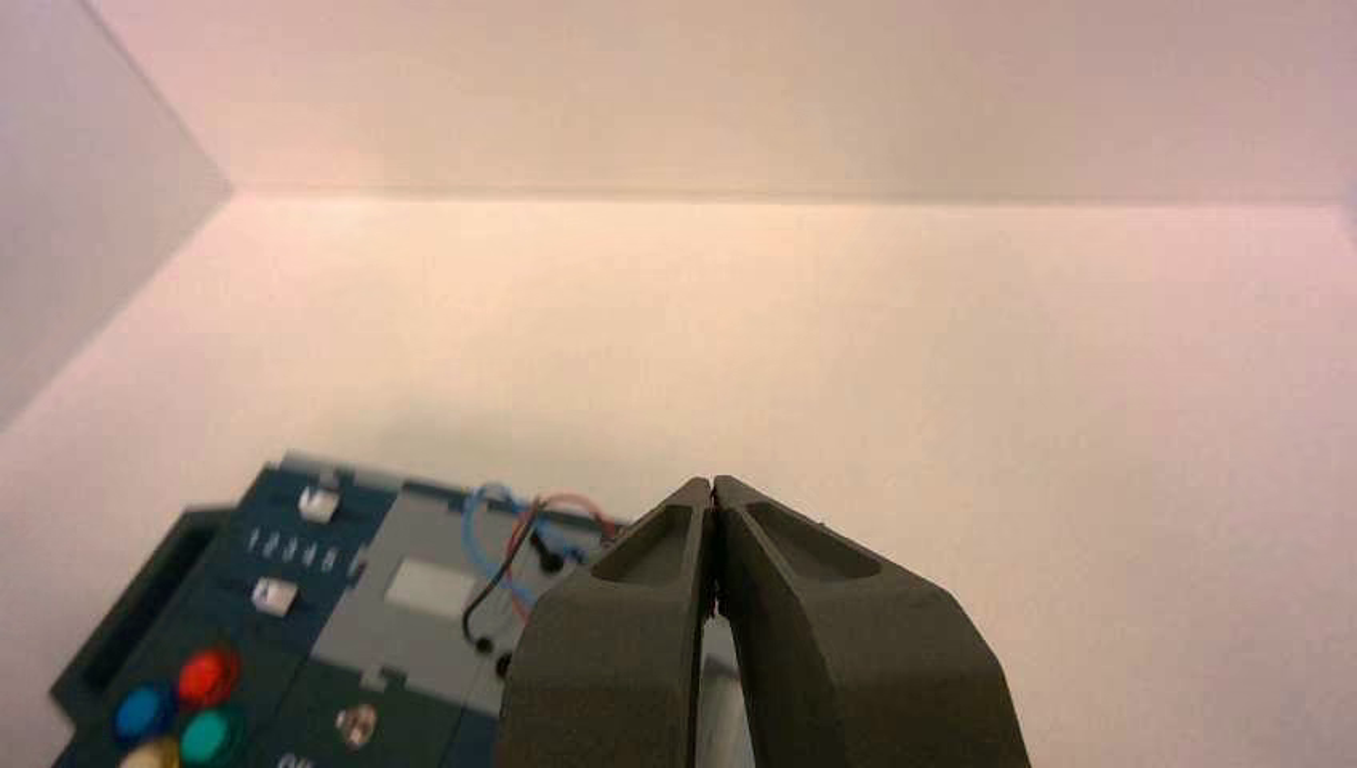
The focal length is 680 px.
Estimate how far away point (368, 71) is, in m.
0.662
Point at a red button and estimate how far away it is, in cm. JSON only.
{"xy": [210, 672], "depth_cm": 35.4}
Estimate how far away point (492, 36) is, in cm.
60.0
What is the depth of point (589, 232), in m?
0.676
